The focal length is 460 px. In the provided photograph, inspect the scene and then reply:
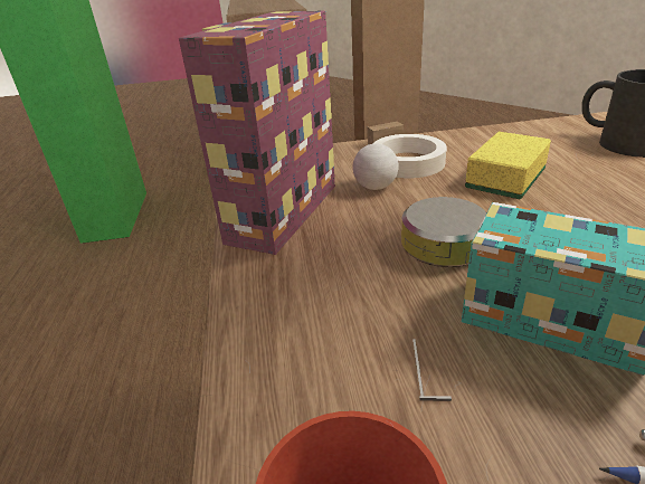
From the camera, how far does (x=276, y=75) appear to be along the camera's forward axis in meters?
0.41

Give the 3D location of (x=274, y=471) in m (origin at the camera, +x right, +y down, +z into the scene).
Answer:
(-0.021, 0.098, 0.197)

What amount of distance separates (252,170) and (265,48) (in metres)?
0.10

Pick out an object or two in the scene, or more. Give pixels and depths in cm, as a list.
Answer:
- ball [376,167]: 54.1 cm
- box [263,123]: 40.3 cm
- can [440,230]: 42.1 cm
- hex key [420,381]: 31.8 cm

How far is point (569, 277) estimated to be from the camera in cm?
30.3

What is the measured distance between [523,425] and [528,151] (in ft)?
1.20

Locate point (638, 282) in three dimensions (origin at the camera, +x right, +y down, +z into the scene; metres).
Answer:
(0.196, 0.025, 0.283)

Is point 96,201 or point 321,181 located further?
point 96,201

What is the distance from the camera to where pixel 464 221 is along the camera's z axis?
1.416 ft

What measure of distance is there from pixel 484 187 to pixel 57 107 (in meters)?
1.62

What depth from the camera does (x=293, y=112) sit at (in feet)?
1.48

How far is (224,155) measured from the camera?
426mm

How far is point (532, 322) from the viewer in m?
0.34

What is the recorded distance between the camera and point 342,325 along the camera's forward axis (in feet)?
1.23

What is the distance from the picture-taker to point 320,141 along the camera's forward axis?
525 mm

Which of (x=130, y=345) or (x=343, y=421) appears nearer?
(x=343, y=421)

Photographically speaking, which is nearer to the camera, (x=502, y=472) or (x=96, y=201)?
(x=502, y=472)

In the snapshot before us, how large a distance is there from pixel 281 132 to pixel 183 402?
0.98 metres
